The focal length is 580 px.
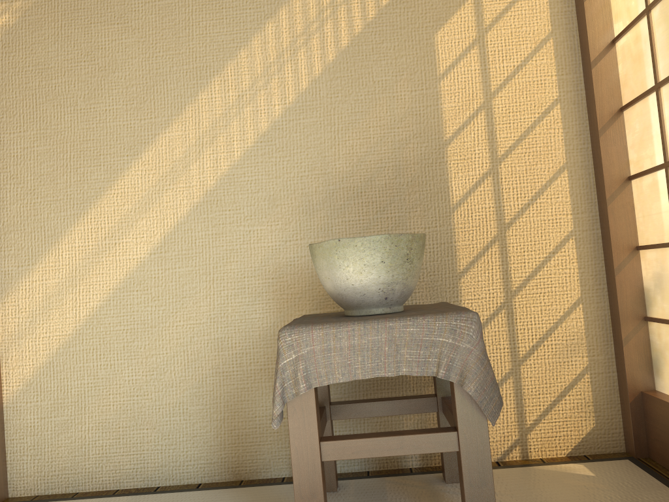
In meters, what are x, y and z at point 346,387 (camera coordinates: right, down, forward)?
(0.05, 0.51, 2.16)

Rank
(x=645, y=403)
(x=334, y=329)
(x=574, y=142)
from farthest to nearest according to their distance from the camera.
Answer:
(x=574, y=142)
(x=645, y=403)
(x=334, y=329)

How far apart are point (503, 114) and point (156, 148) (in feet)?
4.36

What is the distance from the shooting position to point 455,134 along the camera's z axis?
2182mm

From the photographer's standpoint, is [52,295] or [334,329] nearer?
[334,329]

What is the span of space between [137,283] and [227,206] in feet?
1.49

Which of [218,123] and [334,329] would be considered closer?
[334,329]

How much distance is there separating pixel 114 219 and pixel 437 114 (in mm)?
1301

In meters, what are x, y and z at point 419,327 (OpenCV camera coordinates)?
(0.22, 0.20, 1.50)

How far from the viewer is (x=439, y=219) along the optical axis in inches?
85.5

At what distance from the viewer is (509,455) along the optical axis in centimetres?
212

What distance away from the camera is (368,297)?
165 cm

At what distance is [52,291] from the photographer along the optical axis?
7.34 feet

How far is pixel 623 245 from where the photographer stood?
206 centimetres

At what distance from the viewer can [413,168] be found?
219 centimetres

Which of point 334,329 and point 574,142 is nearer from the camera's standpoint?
point 334,329

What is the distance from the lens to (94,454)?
2.20 meters

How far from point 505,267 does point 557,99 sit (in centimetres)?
66

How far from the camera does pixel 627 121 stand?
80.8 inches

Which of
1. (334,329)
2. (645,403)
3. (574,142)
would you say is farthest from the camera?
(574,142)

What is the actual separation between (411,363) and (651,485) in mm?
903

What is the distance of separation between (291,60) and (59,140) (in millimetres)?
958

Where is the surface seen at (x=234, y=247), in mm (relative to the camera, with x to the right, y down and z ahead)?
(-380, -14, 2208)
